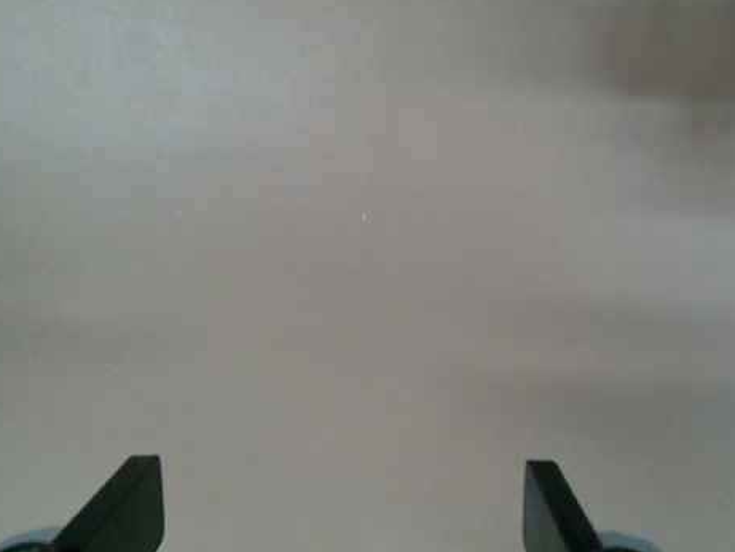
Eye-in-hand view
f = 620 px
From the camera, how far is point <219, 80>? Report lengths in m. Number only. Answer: 0.555
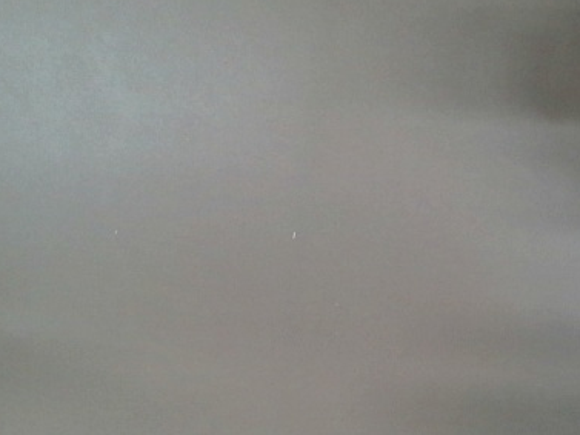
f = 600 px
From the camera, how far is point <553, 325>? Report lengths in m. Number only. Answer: 0.556
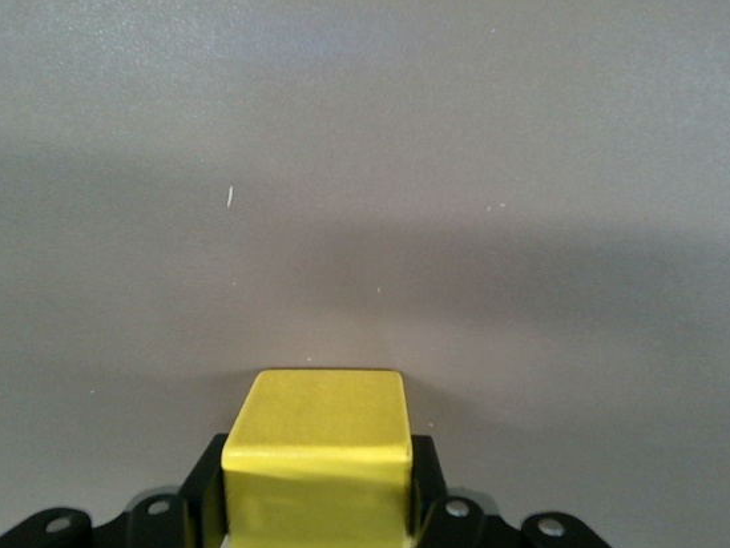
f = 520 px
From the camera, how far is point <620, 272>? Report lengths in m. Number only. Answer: 0.165
